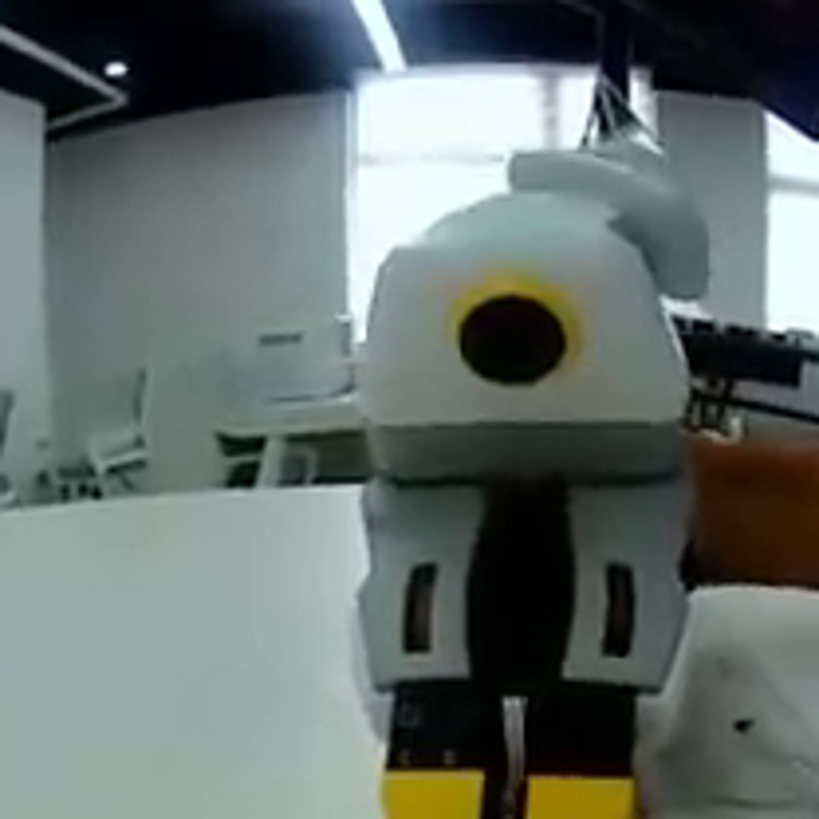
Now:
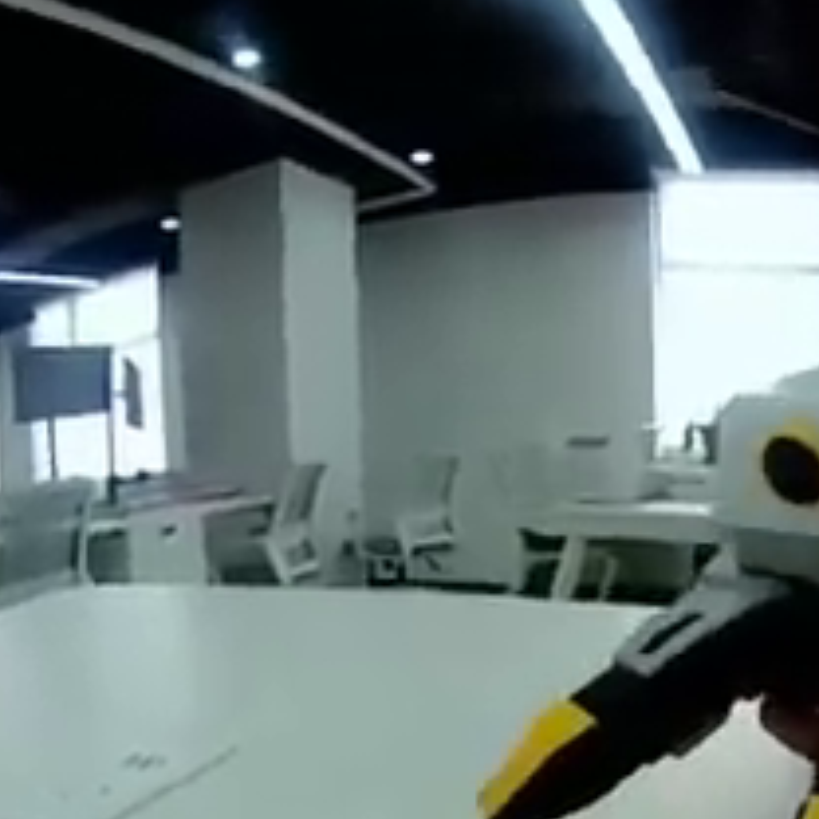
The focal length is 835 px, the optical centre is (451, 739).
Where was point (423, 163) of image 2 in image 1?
[116, 75]
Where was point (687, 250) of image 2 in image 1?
[382, 144]
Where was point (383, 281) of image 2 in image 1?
[72, 199]
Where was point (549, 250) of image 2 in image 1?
[240, 154]
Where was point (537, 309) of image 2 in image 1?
[227, 214]
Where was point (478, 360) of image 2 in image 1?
[166, 271]
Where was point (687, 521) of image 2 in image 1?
[391, 409]
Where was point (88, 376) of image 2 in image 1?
out of view
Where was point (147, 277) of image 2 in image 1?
out of view
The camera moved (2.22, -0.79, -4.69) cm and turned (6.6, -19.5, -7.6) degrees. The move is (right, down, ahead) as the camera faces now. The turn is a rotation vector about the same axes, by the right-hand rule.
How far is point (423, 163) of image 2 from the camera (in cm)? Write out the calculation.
Same point in image 1: (116, 75)
Lens distortion: too large to triangulate
Estimated depth ~ 375.4 cm
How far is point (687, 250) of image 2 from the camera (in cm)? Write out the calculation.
Same point in image 1: (382, 144)
Lens distortion: too large to triangulate
Estimated depth ~ 385.5 cm
